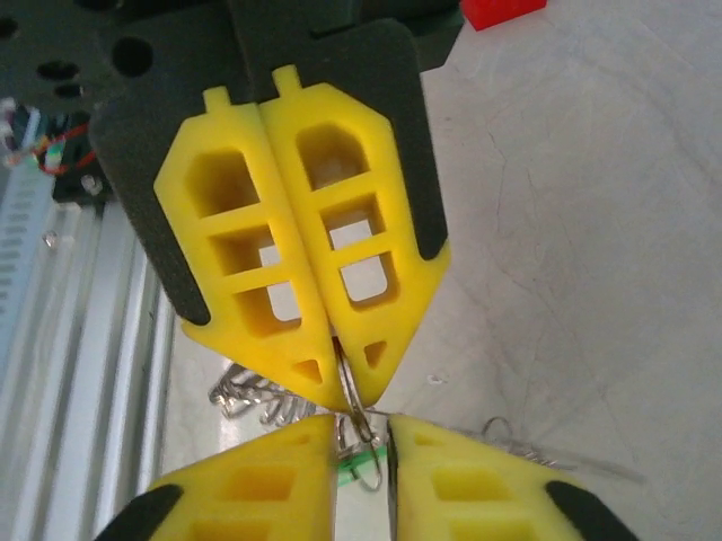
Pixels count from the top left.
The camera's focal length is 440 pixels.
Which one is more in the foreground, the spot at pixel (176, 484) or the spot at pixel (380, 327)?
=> That's the spot at pixel (176, 484).
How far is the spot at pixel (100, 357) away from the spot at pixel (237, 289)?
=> 26.0 cm
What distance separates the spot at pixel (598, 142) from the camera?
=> 30.9 cm, roughly.
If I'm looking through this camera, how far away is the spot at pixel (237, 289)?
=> About 7.9 cm.
